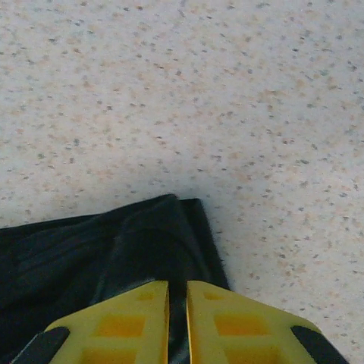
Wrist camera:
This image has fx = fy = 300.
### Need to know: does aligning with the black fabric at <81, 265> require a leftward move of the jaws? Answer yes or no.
Yes.

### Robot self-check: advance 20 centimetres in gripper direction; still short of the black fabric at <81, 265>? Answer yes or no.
No.

